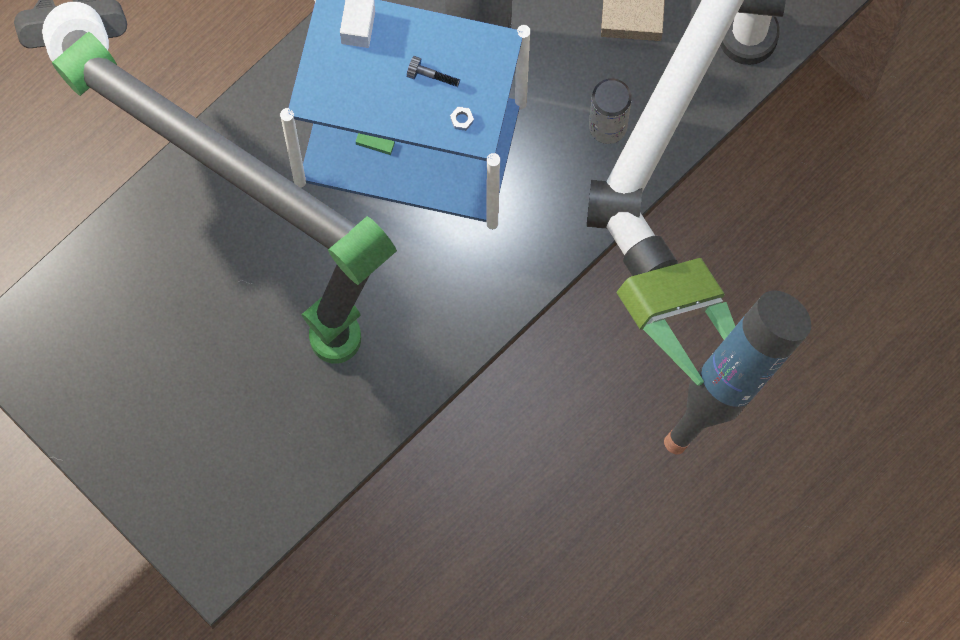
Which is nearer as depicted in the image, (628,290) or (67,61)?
(67,61)

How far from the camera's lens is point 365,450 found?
425.6 cm

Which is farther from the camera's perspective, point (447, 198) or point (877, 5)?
point (877, 5)

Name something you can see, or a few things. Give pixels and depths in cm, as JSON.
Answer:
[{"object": "block", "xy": [375, 143], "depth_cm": 432.8}]

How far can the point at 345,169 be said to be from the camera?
14.221 feet

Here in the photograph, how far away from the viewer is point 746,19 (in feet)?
13.979

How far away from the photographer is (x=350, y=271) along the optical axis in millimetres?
3555

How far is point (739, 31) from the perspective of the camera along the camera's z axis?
432.2 cm

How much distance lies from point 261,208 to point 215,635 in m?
0.814

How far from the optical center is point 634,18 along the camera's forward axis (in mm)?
4363

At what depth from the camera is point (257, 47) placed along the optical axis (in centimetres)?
506.2

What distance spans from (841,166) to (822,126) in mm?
72

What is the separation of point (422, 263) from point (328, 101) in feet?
1.154

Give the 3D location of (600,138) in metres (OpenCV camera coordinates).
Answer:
(0.164, -0.247, 4.337)

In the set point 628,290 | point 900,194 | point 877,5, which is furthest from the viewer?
point 900,194

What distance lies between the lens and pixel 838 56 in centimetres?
499.3

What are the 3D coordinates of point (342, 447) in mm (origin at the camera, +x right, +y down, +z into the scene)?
(-184, 171, 4257)

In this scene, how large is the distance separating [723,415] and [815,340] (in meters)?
0.913
